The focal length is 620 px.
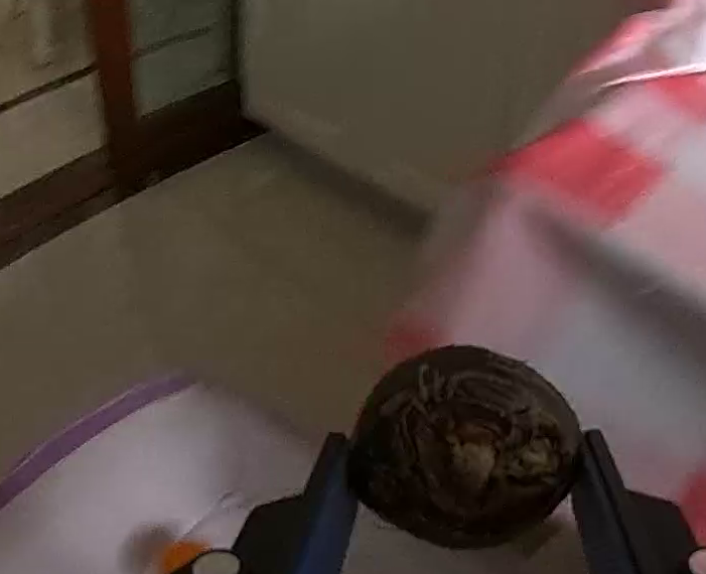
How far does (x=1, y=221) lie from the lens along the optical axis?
4.298ft

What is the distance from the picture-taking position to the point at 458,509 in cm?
10.2

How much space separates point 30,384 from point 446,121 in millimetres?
860

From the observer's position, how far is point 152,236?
1.288m

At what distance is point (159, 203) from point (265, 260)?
334mm

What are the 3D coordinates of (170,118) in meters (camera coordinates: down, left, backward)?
(-0.407, 0.457, -1.443)

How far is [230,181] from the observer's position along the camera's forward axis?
1.435m

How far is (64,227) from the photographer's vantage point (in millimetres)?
1303

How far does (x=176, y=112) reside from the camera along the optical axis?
57.04 inches

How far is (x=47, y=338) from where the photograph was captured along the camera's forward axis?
42.00 inches

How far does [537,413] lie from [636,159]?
0.140m

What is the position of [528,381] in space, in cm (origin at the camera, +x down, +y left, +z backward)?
(1.7, -3.2, -11.0)

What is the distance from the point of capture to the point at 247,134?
1599 mm

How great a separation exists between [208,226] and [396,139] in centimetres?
45.2

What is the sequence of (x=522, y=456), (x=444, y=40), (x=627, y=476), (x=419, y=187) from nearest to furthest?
1. (x=522, y=456)
2. (x=627, y=476)
3. (x=444, y=40)
4. (x=419, y=187)

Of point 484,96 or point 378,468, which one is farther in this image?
point 484,96
